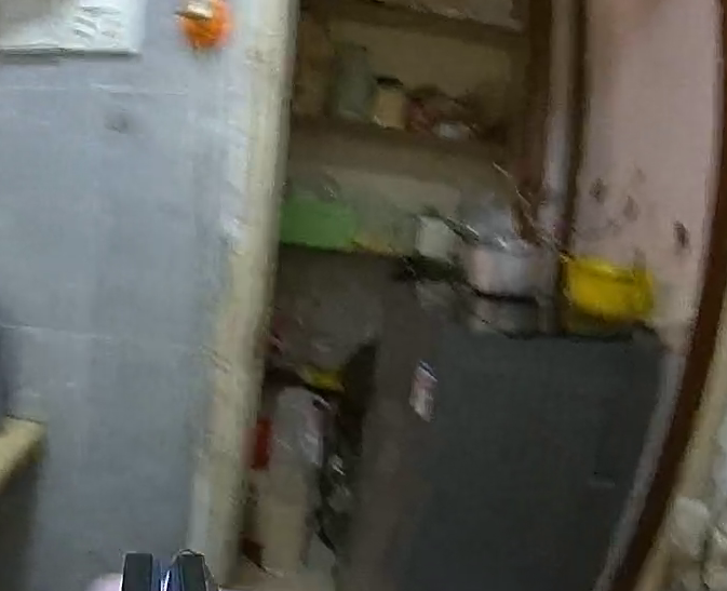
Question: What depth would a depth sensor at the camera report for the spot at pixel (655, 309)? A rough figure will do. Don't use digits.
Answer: One hundred thirty-eight centimetres

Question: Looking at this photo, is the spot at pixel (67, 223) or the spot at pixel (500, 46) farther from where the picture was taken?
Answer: The spot at pixel (500, 46)

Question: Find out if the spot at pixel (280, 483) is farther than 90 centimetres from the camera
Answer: Yes

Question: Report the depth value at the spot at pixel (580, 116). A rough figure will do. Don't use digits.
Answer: One hundred eighty-six centimetres

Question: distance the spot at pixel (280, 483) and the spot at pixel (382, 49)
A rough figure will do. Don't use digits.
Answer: One hundred thirty-seven centimetres

